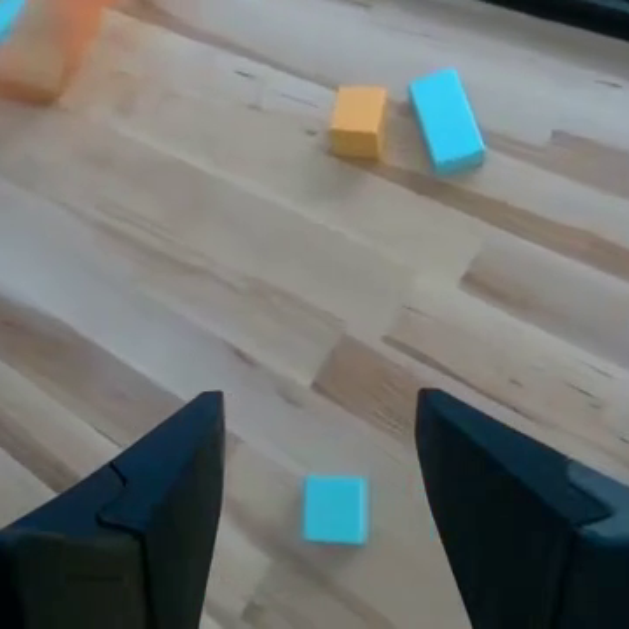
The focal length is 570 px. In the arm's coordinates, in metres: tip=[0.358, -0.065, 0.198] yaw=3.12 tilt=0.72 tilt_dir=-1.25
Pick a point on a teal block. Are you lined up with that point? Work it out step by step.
Teal block: pixel (446, 119)
Where the gripper would land, going straight down: (402, 468)
Gap right in the picture: about 0.040 m
Gap up in the picture: about 0.200 m
Picture right, in the arm's axes = (cos(yaw), sin(yaw)) = (cos(3.12), sin(3.12)) = (-1.000, 0.022)
Picture up, in the arm's axes = (-sin(yaw), cos(yaw)) = (-0.022, -1.000)
Move = gap right * picture right + gap up * picture up = 0.040 * (-1.000, 0.022) + 0.200 * (-0.022, -1.000) = (-0.044, -0.199) m
New position = tip + move = (0.358, -0.065) + (-0.044, -0.199) = (0.314, -0.264) m
Length of the move = sqrt((-0.044)^2 + (-0.199)^2) = 0.204 m
Lined up (within 0.02 m)? 0.204 >= 0.02, so no
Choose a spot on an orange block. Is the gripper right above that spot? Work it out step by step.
Orange block: pixel (359, 123)
Where the gripper would land, going straight down: (402, 468)
Gap right in the picture: about -0.009 m
Gap up in the picture: about 0.195 m
Picture right, in the arm's axes = (cos(yaw), sin(yaw)) = (cos(3.12), sin(3.12)) = (-1.000, 0.022)
Picture up, in the arm's axes = (-sin(yaw), cos(yaw)) = (-0.022, -1.000)
Move = gap right * picture right + gap up * picture up = -0.009 * (-1.000, 0.022) + 0.195 * (-0.022, -1.000) = (0.005, -0.195) m
New position = tip + move = (0.358, -0.065) + (0.005, -0.195) = (0.363, -0.260) m
Length of the move = sqrt(0.005^2 + (-0.195)^2) = 0.195 m
Lined up (within 0.02 m)? 0.195 >= 0.02, so no
